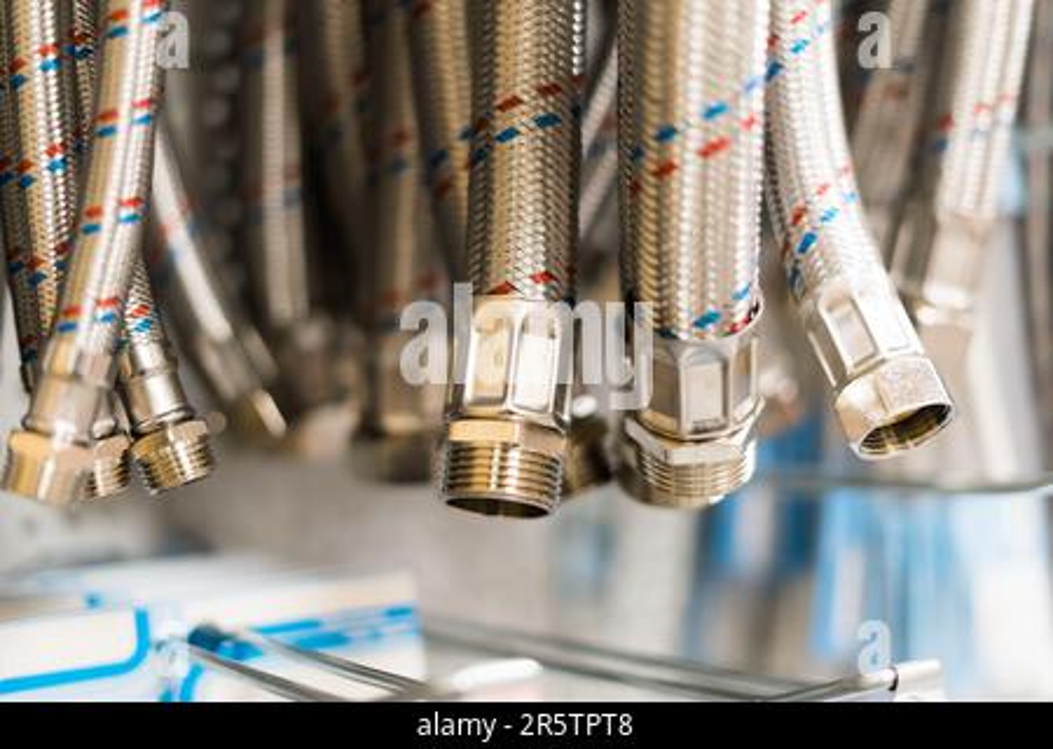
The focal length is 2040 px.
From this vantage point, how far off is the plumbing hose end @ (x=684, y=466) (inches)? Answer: 19.6 inches.
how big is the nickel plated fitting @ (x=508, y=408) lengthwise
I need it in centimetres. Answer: 5.1 centimetres.
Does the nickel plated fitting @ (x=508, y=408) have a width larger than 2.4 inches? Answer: No.
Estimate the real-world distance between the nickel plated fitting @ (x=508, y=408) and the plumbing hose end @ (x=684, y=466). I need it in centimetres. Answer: 4.7 centimetres.
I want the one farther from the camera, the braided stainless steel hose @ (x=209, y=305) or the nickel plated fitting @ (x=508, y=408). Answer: The braided stainless steel hose.
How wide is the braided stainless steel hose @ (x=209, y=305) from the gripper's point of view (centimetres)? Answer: 1.9 centimetres.
